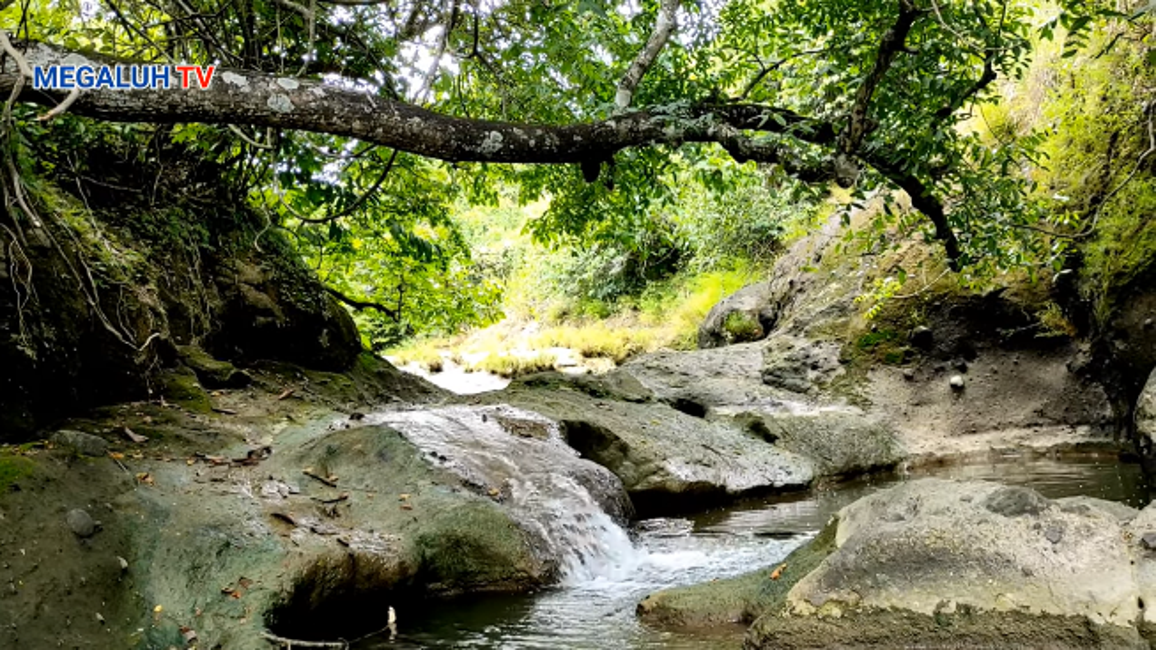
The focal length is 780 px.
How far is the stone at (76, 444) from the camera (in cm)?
387.5
